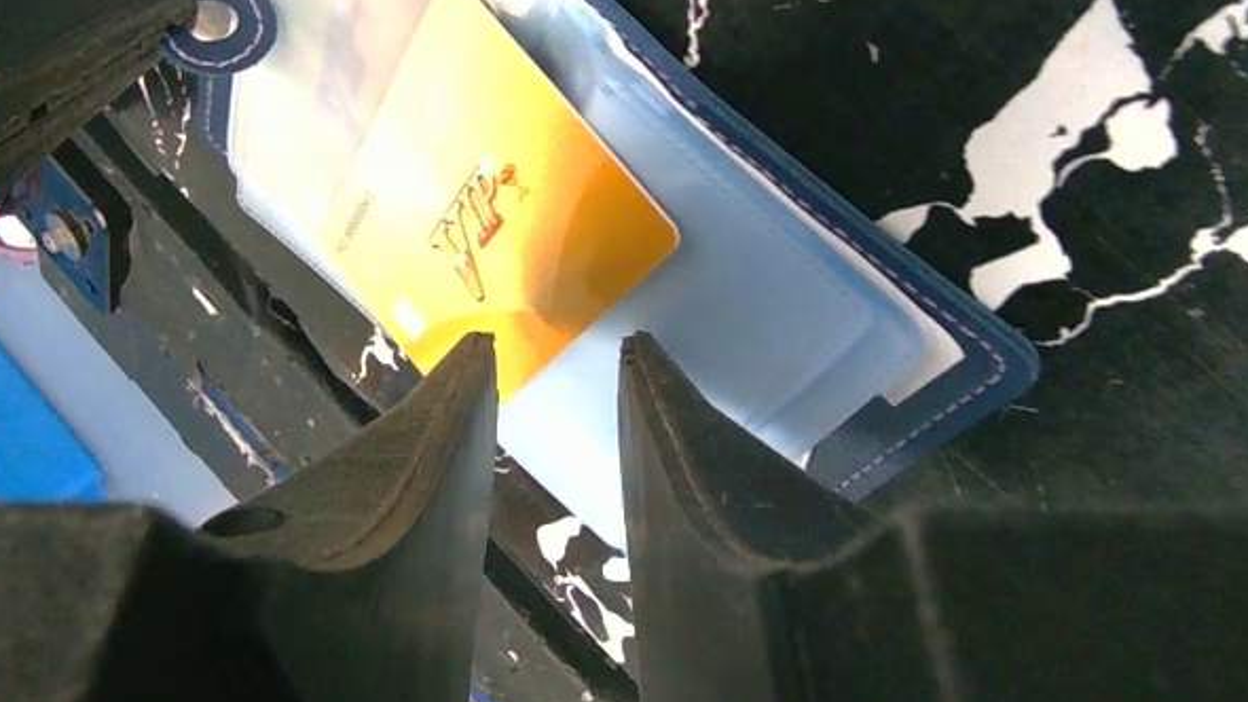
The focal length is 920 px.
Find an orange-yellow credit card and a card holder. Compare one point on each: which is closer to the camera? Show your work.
Orange-yellow credit card: at (500, 231), depth: about 16.2 cm
Card holder: at (842, 352), depth: about 13.5 cm
Compare the depths: 13.5 < 16.2
Answer: card holder
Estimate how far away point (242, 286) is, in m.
0.292
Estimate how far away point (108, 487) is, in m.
0.511
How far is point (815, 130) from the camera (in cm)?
12.6
